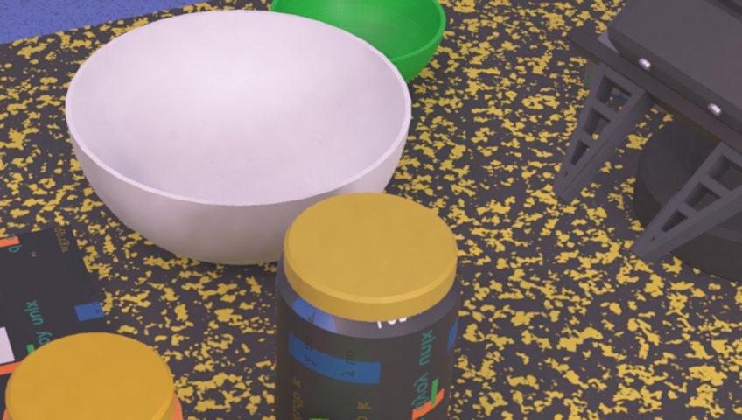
Tell me how far into the scene the jar at (366, 311) sits, measured from the camera.

Its depth is about 0.738 m.

How far is the bowl at (234, 128) from me, looking through this camera?

Roughly 1.006 m from the viewpoint.

Of the point at (375, 116) and the point at (299, 343), which has the smaller depth?

The point at (299, 343) is closest.

Guess how far the point at (461, 94) is from the lens.

That's 1.078 m.

Tell me the distance from the camera to the point at (153, 323).

Roughly 0.889 m.

I need to know if the point at (362, 416) is closer than 0.6 m to the camera.

nope

If I'm looking through this camera, how far away is the point at (423, 281)?

It's 0.746 m away.

Is the point at (439, 414) more than 0.3 m from where the picture was taken?

yep

